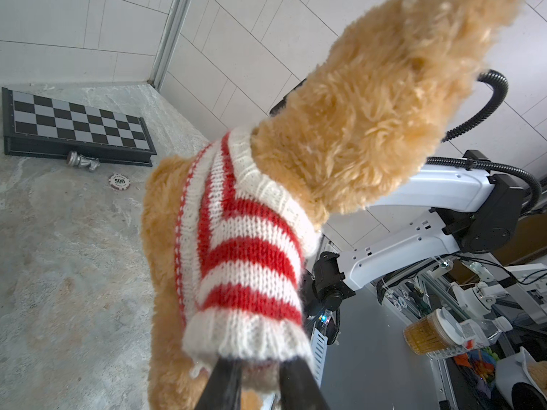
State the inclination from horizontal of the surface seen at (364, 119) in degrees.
86°
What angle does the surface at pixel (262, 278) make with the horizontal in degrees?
16°
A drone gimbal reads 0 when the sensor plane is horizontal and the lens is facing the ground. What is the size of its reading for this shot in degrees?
58°
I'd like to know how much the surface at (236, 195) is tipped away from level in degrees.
44°
